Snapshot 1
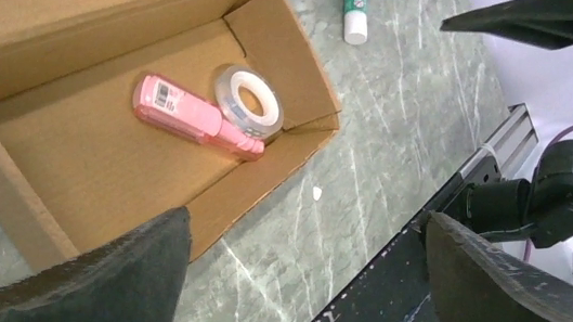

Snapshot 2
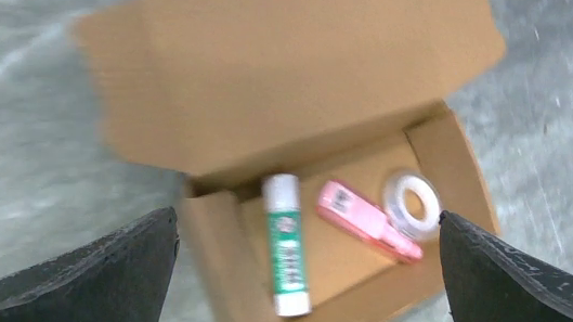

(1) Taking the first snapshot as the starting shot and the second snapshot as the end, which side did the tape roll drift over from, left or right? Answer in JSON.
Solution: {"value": "left"}
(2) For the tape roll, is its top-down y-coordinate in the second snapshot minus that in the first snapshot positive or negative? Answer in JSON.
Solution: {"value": "positive"}
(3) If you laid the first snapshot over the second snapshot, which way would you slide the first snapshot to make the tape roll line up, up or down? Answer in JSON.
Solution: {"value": "down"}
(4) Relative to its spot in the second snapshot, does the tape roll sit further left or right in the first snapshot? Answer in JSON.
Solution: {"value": "left"}
